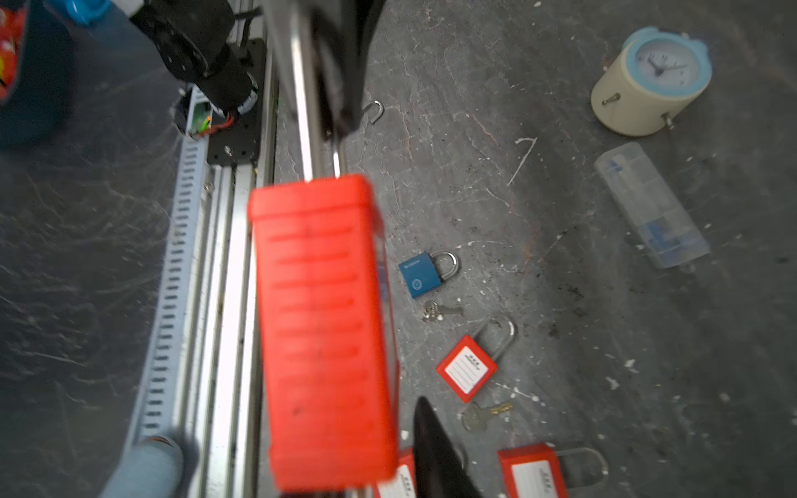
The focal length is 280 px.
Q1. Getting the alarm clock at (657, 76) to the key at (433, 310) means moving it which way on screen, right or left? Answer in JSON.
A1. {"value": "left"}

Q2. Horizontal direction for moving the red padlock at (466, 369) to the alarm clock at (657, 76)? (left/right)
Answer in JSON.
A2. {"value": "right"}

Q3. For the alarm clock at (657, 76) to reach the key at (433, 310), which vertical direction in the image does it need to move? Answer in JSON.
A3. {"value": "down"}

Q4. is the red padlock at (466, 369) down or up from the alarm clock at (657, 76) in the frame
Answer in JSON.
A4. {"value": "down"}

